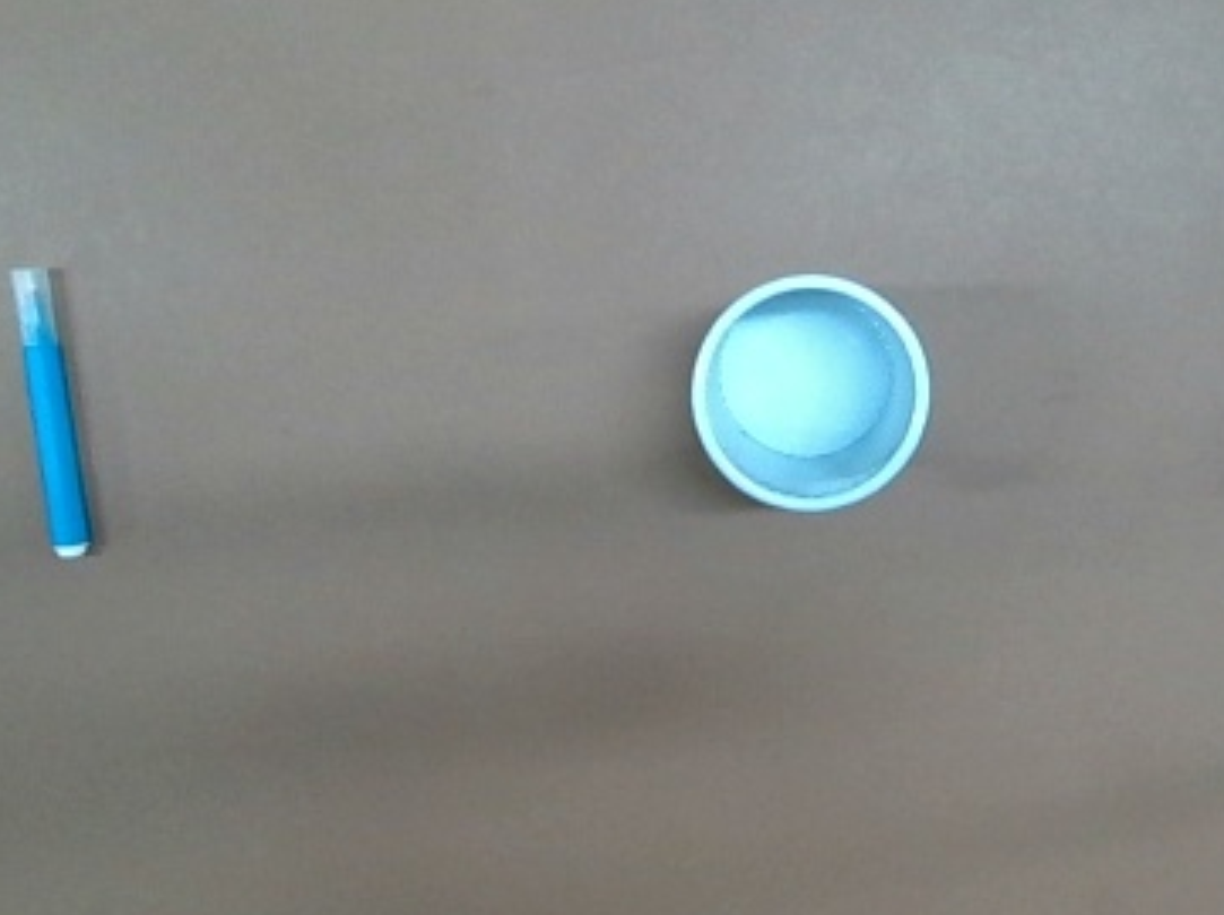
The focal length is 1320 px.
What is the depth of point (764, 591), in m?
0.613
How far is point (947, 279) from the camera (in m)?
0.583
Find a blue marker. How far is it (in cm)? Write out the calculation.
Pixel: (32, 282)
Edges: (30, 270), (74, 558)
Size in the image = √((74 - 30)² + (558 - 270)²) = 291 px
Actual size ≈ 13.2 cm
Depth = focal length · actual size / size in the image = 1320 · 13.2 / 291 = 59.9 cm
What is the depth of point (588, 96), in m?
0.572
